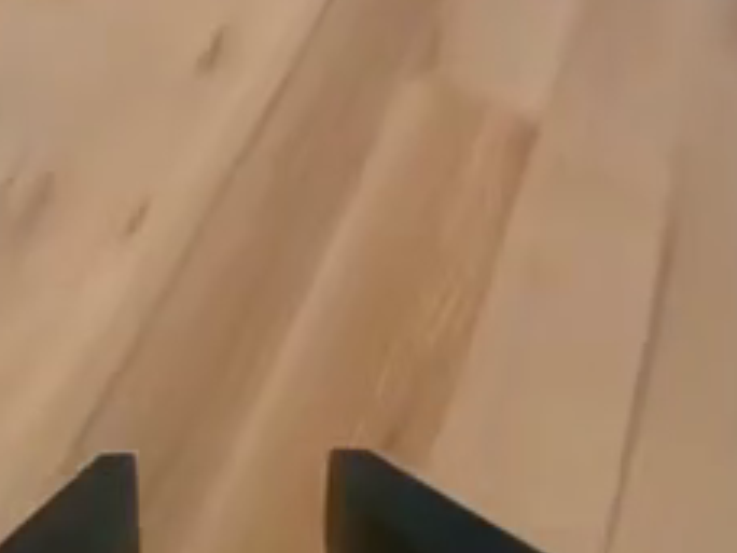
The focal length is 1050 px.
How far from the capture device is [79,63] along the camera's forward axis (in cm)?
31.0

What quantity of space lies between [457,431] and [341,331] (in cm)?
3.8

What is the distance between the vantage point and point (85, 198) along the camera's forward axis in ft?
0.91

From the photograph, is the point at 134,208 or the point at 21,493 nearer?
the point at 21,493

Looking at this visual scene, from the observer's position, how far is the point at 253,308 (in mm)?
272

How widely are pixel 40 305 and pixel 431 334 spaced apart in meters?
0.10

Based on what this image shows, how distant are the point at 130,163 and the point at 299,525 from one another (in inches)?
4.53

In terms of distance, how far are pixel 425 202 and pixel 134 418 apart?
0.377ft

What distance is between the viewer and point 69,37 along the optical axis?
31.6 cm

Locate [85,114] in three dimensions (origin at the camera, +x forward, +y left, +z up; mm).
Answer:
(297, 82, 47)

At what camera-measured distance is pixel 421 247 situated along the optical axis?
11.90 inches

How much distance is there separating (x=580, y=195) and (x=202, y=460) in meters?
0.15

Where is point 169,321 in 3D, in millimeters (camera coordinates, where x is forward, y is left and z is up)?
(261, 50, -11)

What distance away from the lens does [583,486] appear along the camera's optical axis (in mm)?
268

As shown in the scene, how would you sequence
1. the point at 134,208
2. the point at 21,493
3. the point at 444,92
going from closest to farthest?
the point at 21,493, the point at 134,208, the point at 444,92

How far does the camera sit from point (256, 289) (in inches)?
10.87

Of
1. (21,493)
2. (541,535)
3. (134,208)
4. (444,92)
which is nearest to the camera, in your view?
(21,493)

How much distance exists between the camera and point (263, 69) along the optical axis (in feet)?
1.09

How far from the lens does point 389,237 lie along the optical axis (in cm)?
30.1

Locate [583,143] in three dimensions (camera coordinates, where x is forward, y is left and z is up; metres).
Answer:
(0.351, -0.065, 0.042)

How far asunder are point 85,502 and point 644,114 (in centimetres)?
31.2
